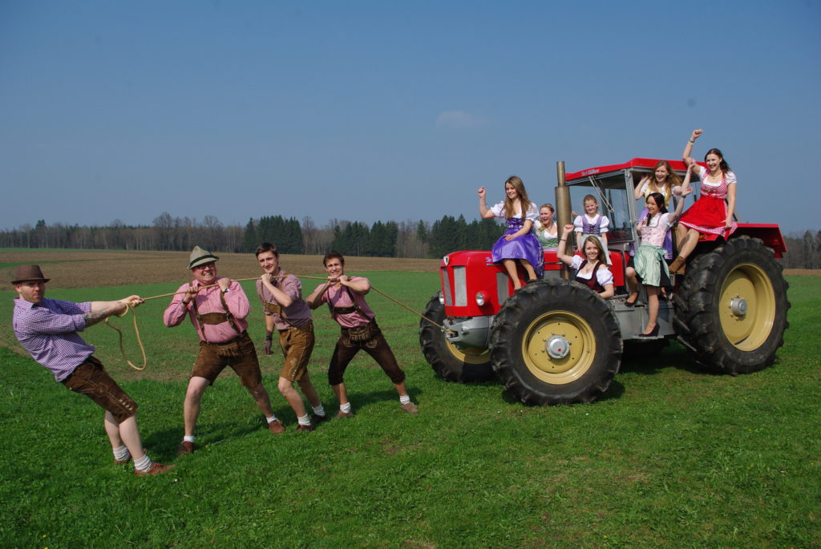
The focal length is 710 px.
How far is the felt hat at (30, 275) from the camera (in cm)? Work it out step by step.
Edge pixels: (11, 282), (49, 279)
Real size ~ 27.6 cm
Size in pixels = sqrt((49 - 11)**2 + (282 - 279)**2) = 38 px
Depth = focal length * real size / size in pixels = 710 * 27.6 / 38 = 515.7 cm
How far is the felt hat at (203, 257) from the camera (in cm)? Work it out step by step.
Edge pixels: (187, 268), (218, 257)
Real size ~ 26.3 cm
Size in pixels = sqrt((218 - 187)**2 + (268 - 257)**2) = 33 px
Depth = focal length * real size / size in pixels = 710 * 26.3 / 33 = 565.8 cm
